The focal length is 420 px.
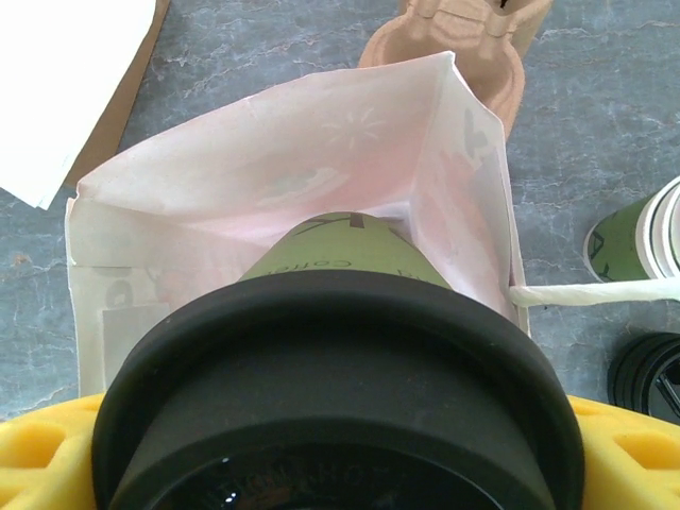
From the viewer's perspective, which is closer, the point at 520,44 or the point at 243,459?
the point at 243,459

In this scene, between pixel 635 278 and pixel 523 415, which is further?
pixel 635 278

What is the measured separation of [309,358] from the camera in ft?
0.192

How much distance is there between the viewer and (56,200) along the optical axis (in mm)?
399

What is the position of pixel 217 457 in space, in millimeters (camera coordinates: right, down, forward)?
(-16, 27, 53)

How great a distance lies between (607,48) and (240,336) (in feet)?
1.413

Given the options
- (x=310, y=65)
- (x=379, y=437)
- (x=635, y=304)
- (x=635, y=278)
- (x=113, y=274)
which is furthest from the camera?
(x=310, y=65)

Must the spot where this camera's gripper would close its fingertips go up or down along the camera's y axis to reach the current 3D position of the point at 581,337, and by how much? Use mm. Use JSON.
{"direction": "down", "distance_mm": 37}

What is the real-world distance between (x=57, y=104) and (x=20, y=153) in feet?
0.166

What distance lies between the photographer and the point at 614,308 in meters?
0.344

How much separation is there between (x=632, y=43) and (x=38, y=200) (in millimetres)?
518

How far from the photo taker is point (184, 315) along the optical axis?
0.063 meters

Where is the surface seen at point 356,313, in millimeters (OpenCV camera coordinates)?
(2, 9, 61)

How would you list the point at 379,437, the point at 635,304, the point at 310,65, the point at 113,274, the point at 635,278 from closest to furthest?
the point at 379,437 → the point at 113,274 → the point at 635,278 → the point at 635,304 → the point at 310,65

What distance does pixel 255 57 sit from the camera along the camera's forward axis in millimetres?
390

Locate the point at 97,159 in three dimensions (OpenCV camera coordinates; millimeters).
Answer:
(-224, -83, 374)

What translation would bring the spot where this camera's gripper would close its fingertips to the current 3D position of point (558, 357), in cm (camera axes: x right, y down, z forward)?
(17.9, 5.4, 25.2)

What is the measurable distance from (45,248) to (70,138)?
0.127 m

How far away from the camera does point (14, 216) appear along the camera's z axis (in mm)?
402

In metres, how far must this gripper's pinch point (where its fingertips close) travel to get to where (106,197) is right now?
0.158

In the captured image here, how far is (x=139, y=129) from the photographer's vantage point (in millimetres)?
396

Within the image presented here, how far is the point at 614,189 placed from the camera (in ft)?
1.153

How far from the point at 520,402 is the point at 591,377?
0.338m

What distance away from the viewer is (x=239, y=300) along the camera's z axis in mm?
61

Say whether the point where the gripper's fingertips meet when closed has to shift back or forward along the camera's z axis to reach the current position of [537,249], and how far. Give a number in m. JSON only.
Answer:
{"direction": "forward", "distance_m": 0.260}

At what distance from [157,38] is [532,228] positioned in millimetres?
394

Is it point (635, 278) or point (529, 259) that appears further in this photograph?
point (529, 259)
